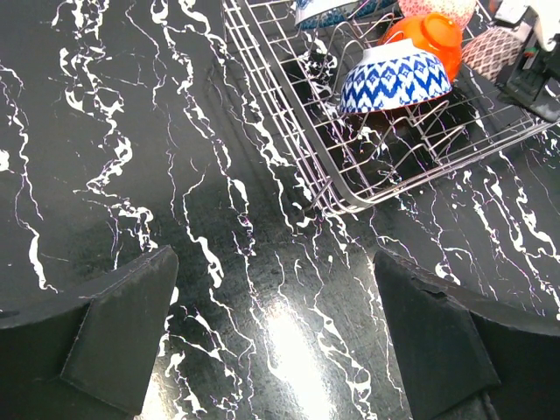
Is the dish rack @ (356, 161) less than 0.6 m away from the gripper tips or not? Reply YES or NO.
YES
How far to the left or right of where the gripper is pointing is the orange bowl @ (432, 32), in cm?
About 17.5 cm right, I think.
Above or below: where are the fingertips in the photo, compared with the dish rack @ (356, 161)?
The fingertips appear below the dish rack @ (356, 161) in the photo.
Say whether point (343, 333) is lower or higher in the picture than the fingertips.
Point (343, 333) is lower in the picture.
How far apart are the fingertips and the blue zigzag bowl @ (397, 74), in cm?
roughly 25.0 cm
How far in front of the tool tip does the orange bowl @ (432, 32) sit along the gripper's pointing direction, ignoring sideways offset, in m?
0.333 m.
